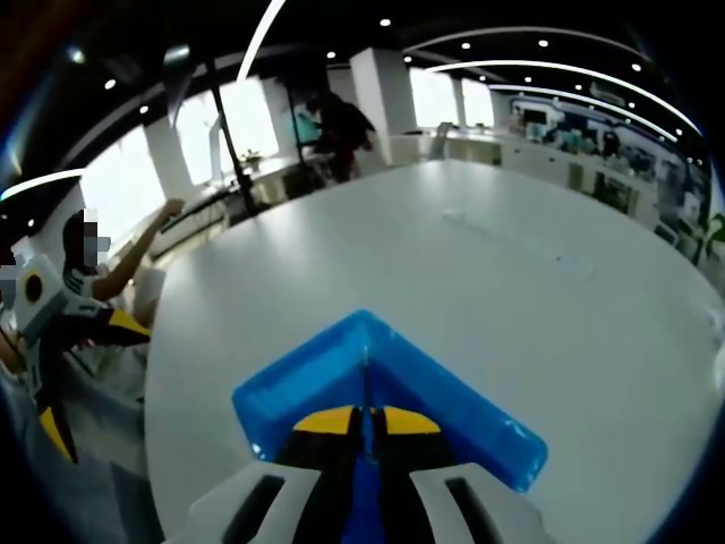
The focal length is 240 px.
The surface at 569,321 or the surface at 360,104, farther from camera? Answer: the surface at 360,104
The surface at 250,125 or the surface at 469,201, farther from camera? Answer: the surface at 250,125
The surface at 265,354 or the surface at 301,120, farther from camera? Answer: the surface at 301,120
the depth at the surface at 392,397? A rough figure will do. Answer: Its depth is about 176 mm.
In the actual world, the surface at 265,354 is how far from the surface at 360,104? A rough figure will do. Answer: My estimate is 4025 mm.
